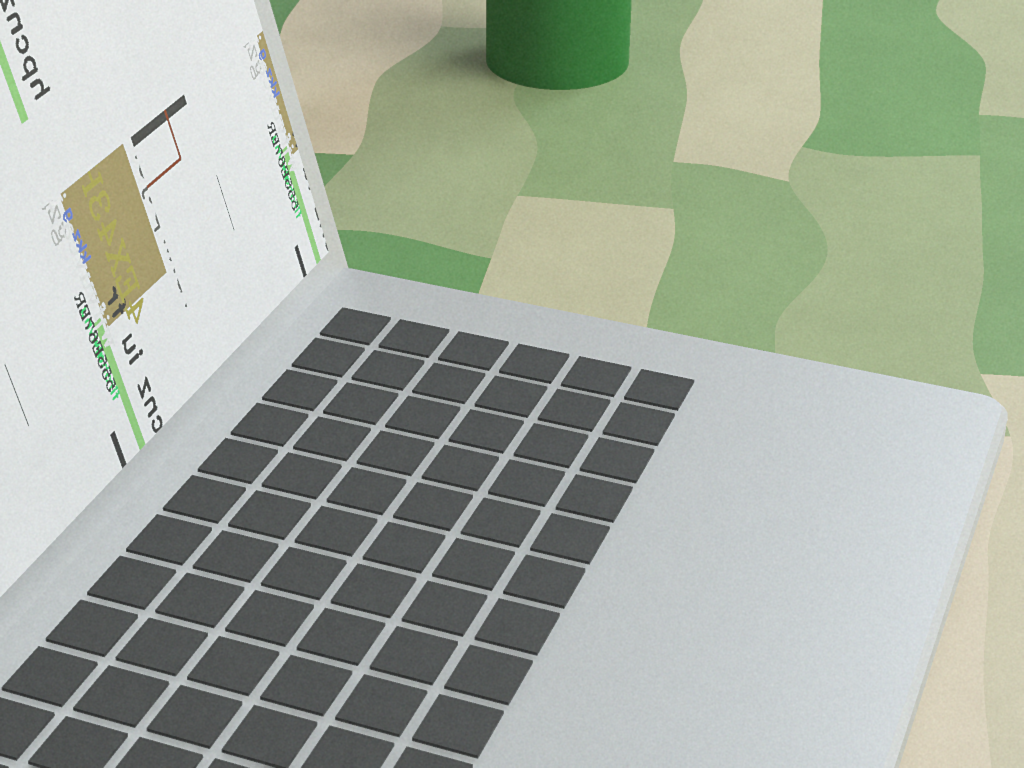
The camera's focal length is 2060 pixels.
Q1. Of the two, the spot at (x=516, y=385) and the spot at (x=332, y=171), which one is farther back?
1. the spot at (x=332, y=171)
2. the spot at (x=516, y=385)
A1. 1.

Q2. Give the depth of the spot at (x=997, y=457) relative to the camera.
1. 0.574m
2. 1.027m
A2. 1.

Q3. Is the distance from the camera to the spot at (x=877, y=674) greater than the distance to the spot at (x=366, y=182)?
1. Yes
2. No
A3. 2.

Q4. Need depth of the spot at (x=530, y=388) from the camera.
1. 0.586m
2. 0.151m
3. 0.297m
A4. 1.

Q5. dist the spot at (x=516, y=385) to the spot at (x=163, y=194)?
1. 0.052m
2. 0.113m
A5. 2.

